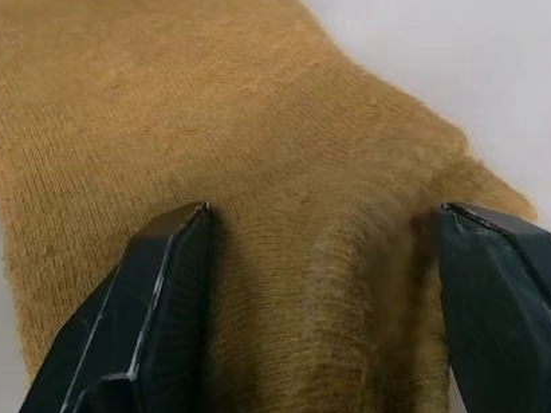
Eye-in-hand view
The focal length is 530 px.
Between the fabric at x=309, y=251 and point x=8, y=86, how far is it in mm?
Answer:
76 mm.
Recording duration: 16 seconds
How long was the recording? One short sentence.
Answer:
The recording was 16 seconds long.
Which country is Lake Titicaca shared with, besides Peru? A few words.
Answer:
Bolivia, in South America
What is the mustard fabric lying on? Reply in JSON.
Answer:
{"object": "mustard fabric", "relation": "on", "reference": "pale smooth surface"}
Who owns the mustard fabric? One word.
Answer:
Unknown
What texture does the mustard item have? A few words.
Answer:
Fine, ribbed knit
